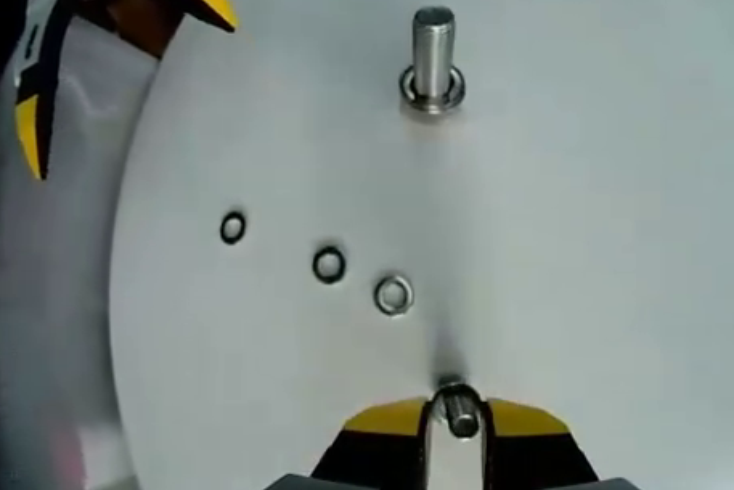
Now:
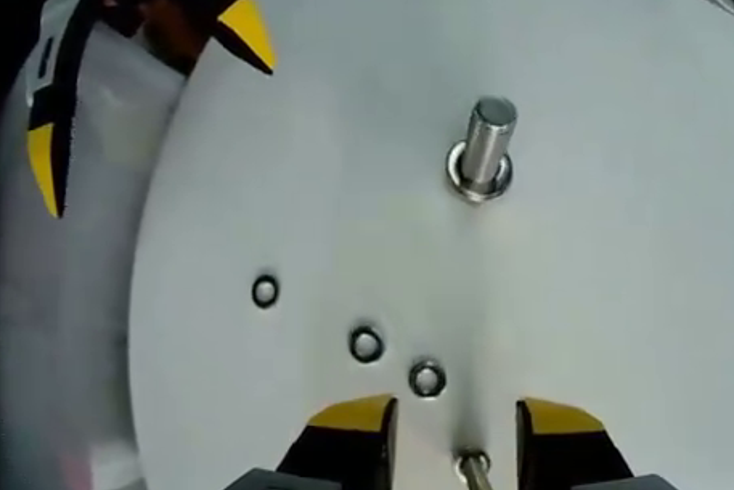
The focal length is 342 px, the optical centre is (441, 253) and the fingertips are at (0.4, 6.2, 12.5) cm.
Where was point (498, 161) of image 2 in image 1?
[449, 72]
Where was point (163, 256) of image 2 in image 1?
[140, 217]
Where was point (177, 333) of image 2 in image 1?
[154, 287]
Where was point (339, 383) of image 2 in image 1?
[305, 308]
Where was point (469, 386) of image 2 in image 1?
[440, 306]
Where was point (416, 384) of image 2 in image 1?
[382, 300]
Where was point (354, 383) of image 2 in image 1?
[319, 306]
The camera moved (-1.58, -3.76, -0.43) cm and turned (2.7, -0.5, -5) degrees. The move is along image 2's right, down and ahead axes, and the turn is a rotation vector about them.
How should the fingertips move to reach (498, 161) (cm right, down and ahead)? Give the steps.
In image 1: (449, 72)
Lens distortion: too large to triangulate
Estimated depth ~ 15.5 cm
Right of the camera ~ 2.7 cm
Down from the camera ~ -4.3 cm
Offset = (right, down, depth) - fingertips = (2.7, -4.3, 15.5) - (0.4, 6.2, 12.5) = (2.3, -10.5, 3.0) cm
Between the fingers? no
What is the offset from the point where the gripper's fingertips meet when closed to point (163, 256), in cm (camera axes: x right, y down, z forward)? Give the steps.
In image 1: (140, 217)
Lens distortion: too large to triangulate
Estimated depth ~ 17.3 cm
Right of the camera ~ -18.7 cm
Down from the camera ~ 0.2 cm
Offset = (right, down, depth) - fingertips = (-18.7, 0.2, 17.3) - (0.4, 6.2, 12.5) = (-19.1, -6.0, 4.8) cm
Between the fingers? no
